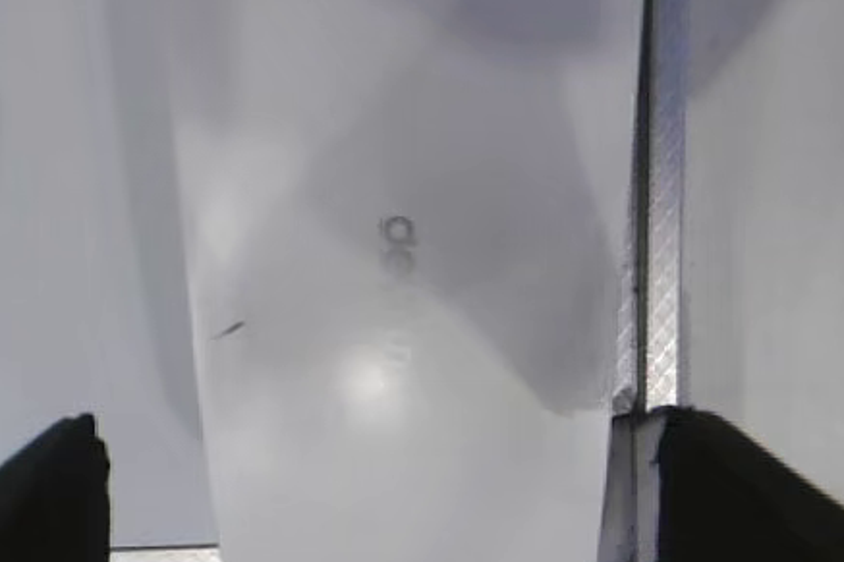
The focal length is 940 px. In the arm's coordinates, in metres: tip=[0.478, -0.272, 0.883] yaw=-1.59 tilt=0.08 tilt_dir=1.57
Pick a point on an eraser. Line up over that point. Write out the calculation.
Eraser: at (402, 232)
Where the gripper would land: (387, 366)
Gap right in the picture ≈ 0.002 m
Gap up in the picture ≈ 0.021 m
Picture right, in the arm's axes = (cos(yaw), sin(yaw)) = (cos(-1.59), sin(-1.59)) = (-0.019, -1.000)
Picture up, in the arm's axes = (-sin(yaw), cos(yaw)) = (1.000, -0.019)
Move = gap right · picture right + gap up · picture up = 0.002 · (-0.019, -1.000) + 0.021 · (1.000, -0.019) = (0.021, -0.002) m
Goal = tip + move = (0.478, -0.272) + (0.021, -0.002) = (0.499, -0.274) m
Distance to move = √(0.021² + (-0.002)²) = 0.021 m
Already lined up (within 0.02 m)? 0.021 ≥ 0.02, so no
